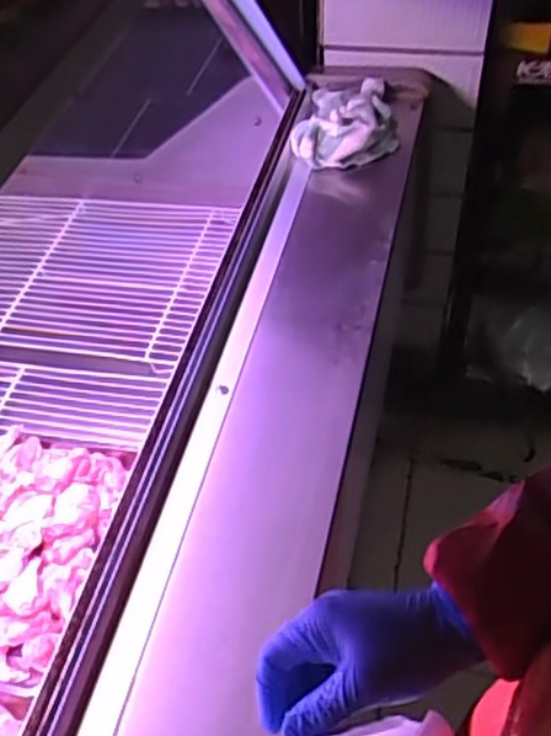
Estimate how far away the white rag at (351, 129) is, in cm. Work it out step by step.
Edge pixels: (290, 136), (398, 137)
Physical span ≈ 17.7 cm
Apparent span = sqrt((398 - 290)^2 + (137 - 136)^2) = 108 px
Focal length ≈ 810 px
Depth = focal length * physical span / apparent span = 810 * 17.7 / 108 = 132.8 cm
